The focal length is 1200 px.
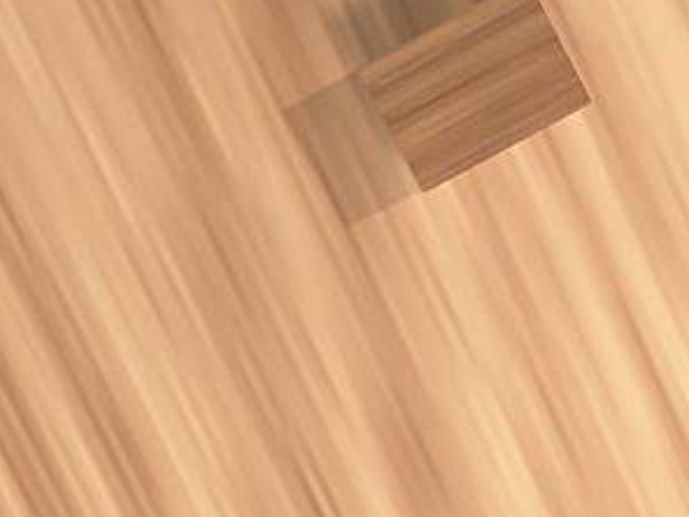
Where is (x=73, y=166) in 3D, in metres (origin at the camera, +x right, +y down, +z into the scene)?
(-0.052, -0.018, 0.233)

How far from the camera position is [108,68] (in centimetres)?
23.0

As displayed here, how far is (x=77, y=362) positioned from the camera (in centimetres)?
23.8

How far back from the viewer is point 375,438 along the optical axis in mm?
234

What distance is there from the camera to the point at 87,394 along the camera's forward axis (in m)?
0.239

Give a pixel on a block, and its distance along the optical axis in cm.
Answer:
(476, 85), 20.9 cm

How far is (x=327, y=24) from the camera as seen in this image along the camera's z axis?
0.737 ft

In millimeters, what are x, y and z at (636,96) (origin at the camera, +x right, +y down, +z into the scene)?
(54, -30, 220)

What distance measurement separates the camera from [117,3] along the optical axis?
0.749 ft

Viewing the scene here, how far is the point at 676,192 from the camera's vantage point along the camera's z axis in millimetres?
221

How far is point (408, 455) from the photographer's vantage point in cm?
23.4
